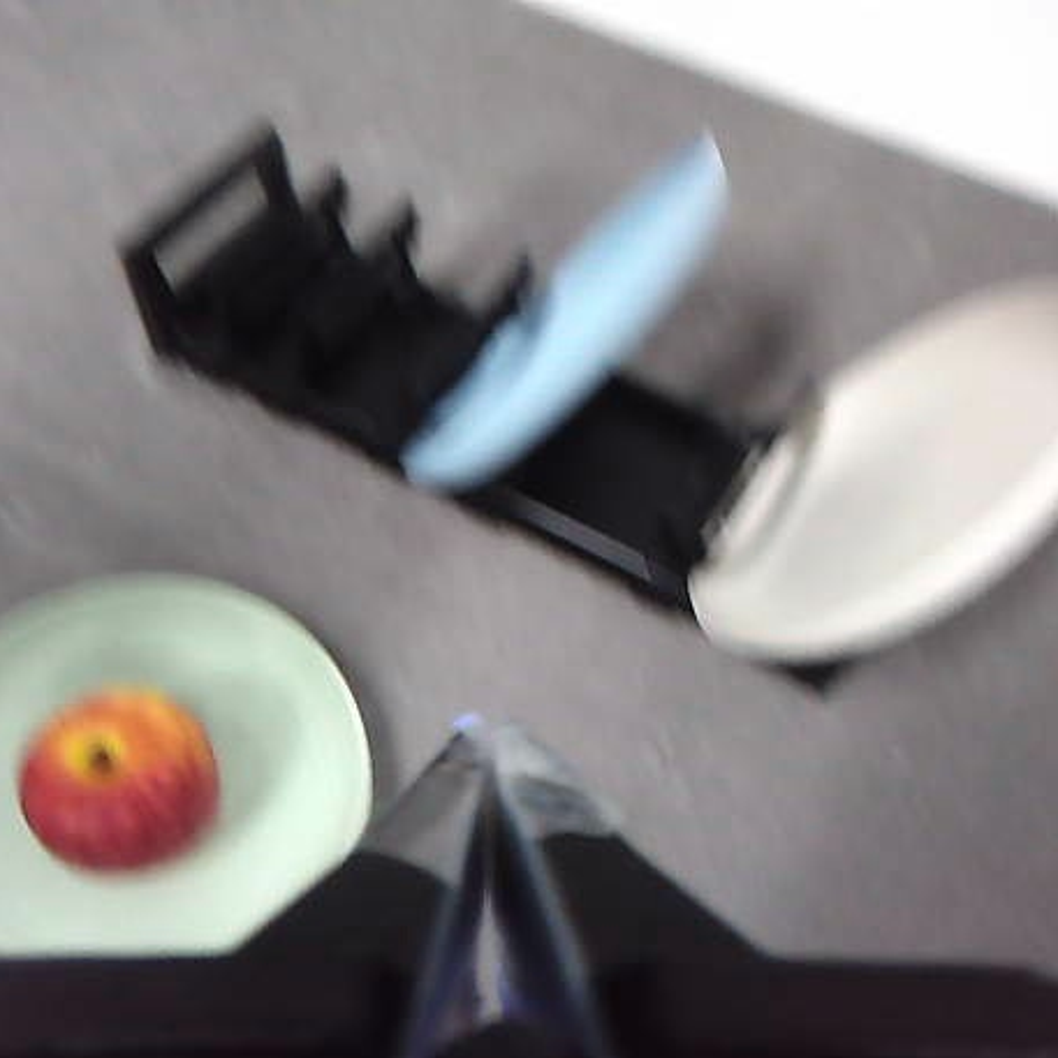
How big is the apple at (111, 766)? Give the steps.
Physical size: about 6.7 cm
Edge pixels: (88, 695), (144, 864)
Size in the image = sqrt((144 - 88)^2 + (864 - 695)^2) = 178 px
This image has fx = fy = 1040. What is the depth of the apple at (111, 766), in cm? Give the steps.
Distance from the camera = focal length * physical size / size in the image = 1040 * 6.7 / 178 = 39.1 cm
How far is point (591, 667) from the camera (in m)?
0.487
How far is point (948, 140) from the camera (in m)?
0.675
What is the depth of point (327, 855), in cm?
42.9
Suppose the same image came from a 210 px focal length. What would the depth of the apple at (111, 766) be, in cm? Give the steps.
Distance from the camera = focal length * physical size / size in the image = 210 * 6.7 / 178 = 7.9 cm
